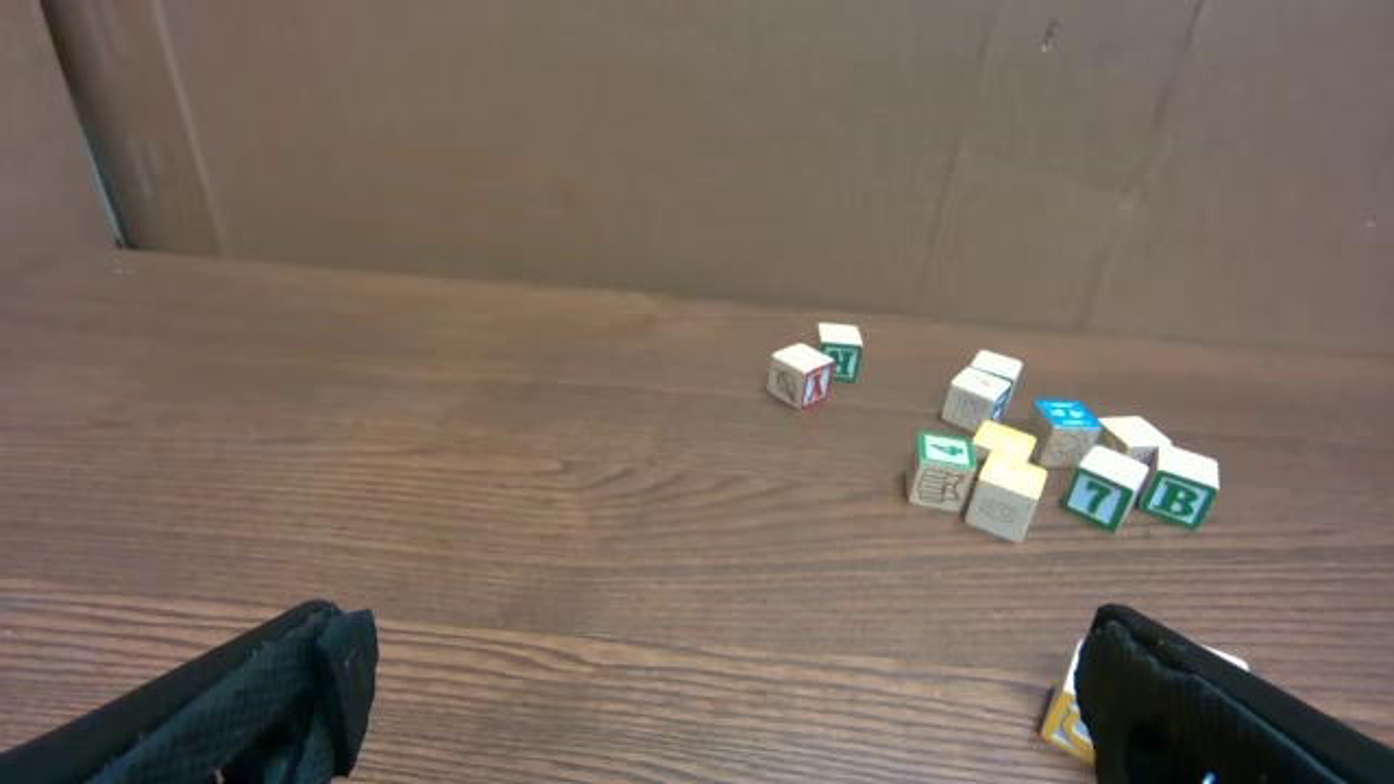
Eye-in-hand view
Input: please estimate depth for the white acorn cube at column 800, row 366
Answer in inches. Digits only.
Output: 18.1
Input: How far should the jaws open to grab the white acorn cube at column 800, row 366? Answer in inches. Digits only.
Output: 1.7
